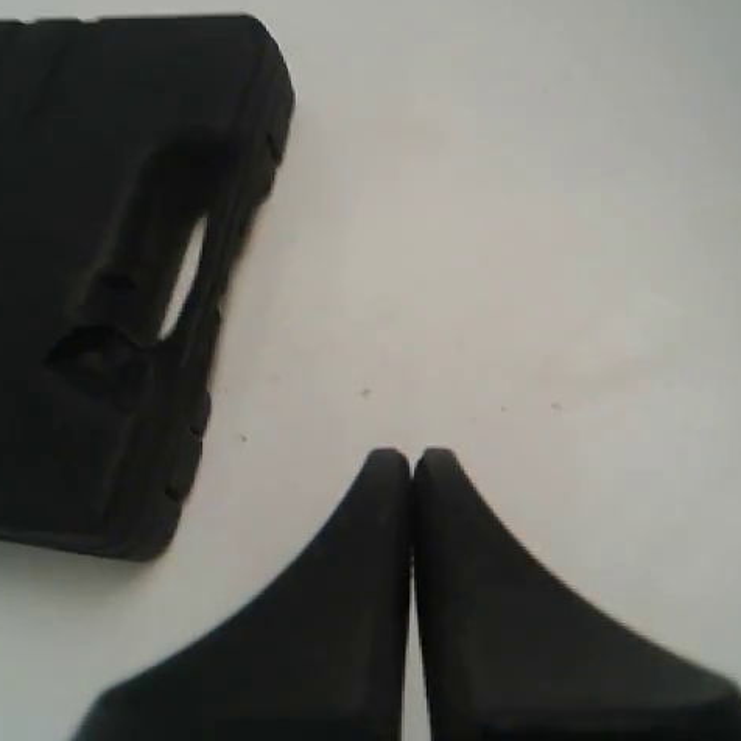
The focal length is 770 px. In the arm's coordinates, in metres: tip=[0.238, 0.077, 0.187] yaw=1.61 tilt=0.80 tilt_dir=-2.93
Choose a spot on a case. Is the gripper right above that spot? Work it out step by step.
Case: at (52, 274)
Going straight down, the gripper lands at: (480, 636)
Offset right in the picture ≈ -0.182 m
Offset up in the picture ≈ 0.147 m
Picture right, in the arm's axes = (cos(yaw), sin(yaw)) = (cos(1.61), sin(1.61)) = (-0.039, 0.999)
Picture up, in the arm's axes = (-sin(yaw), cos(yaw)) = (-0.999, -0.039)
Move = offset right × picture right + offset up × picture up = -0.182 × (-0.039, 0.999) + 0.147 × (-0.999, -0.039) = (-0.140, -0.188) m
Target = tip + move = (0.238, 0.077) + (-0.140, -0.188) = (0.098, -0.111) m
Length of the move = √((-0.140)² + (-0.188)²) = 0.234 m
Lined up (within 0.02 m)? 0.234 ≥ 0.02, so no
